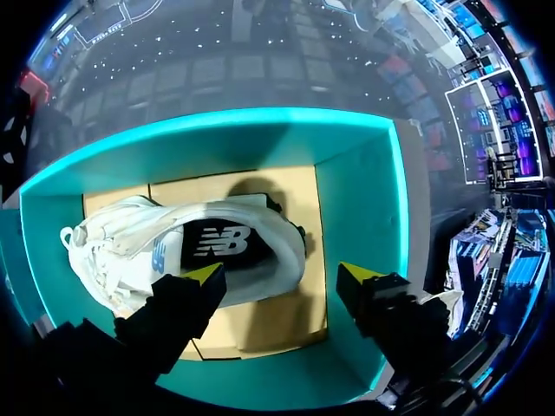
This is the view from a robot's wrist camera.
**How far apart, point to point, are point (302, 79) and point (416, 265) in cm? Round it. Just the number.**
42

**How far apart, point to point, are point (151, 276) and point (367, 101) in cm? Round it. Just the number.**
37

**How far apart, point to point, are point (270, 319) and point (224, 311) in cm? Round it. Just the number.**
7

**At what distance from the camera does point (151, 276) appear in cm? Round it. Just the number.**
10

**What's the distance from my viewpoint to point (302, 79) in cm? Round it. Just the number.**
24

